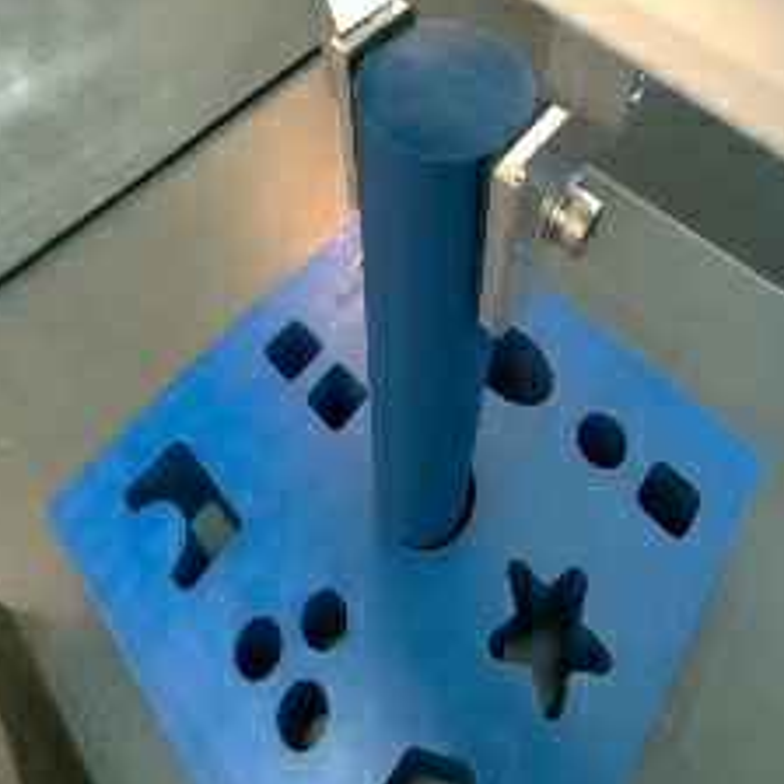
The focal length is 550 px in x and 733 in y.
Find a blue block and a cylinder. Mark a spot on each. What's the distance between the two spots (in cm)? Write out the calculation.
Blue block: pixel (232, 547), depth ≈ 23.0 cm
Cylinder: pixel (435, 103), depth ≈ 11.0 cm
Offset across the image ≈ 12.8 cm
Depth offset = 23.0 - 11.0 = 12.0 cm
Straight-line distance = sqrt(offset across the image^2 + depth offset^2) = sqrt(12.8^2 + 12.0^2) = 17.5 cm
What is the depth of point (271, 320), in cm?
28.8
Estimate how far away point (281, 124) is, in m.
0.452
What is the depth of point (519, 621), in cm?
25.3
